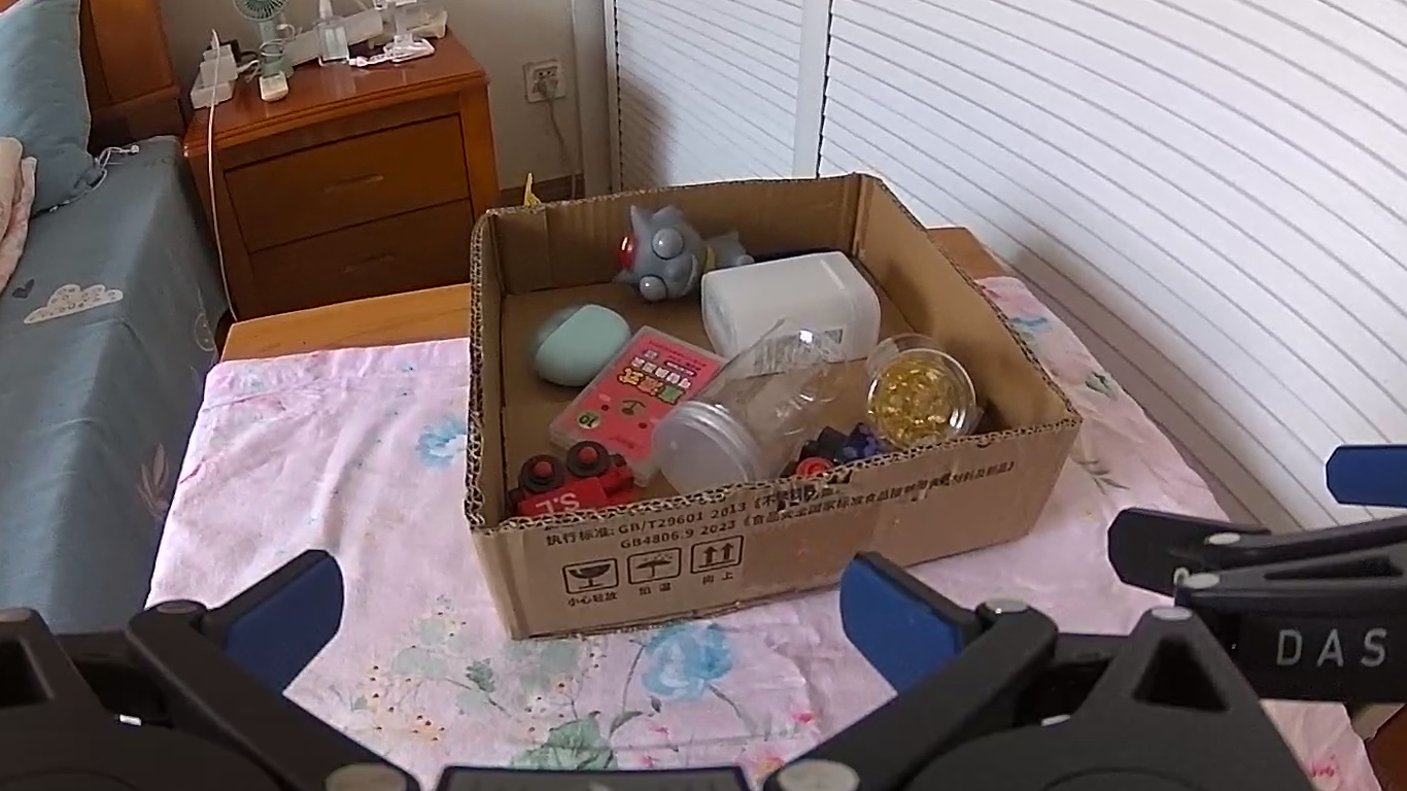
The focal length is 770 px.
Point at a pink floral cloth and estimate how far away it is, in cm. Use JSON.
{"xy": [353, 448], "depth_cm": 40.3}
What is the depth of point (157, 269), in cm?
84.2
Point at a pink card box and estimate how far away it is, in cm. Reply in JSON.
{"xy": [637, 397], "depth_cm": 37.4}
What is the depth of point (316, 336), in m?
0.485
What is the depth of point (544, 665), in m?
0.298
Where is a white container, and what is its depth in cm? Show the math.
Position in the image: (791, 304)
Edge pixels: (701, 304), (879, 304)
Size in pixels = 879 - 701 = 178 px
Physical size ≈ 9.3 cm
Distance = focal length × physical size / size in pixels = 770 × 9.3 / 178 = 40.2 cm
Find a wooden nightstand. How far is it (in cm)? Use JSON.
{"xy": [343, 170], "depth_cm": 110.3}
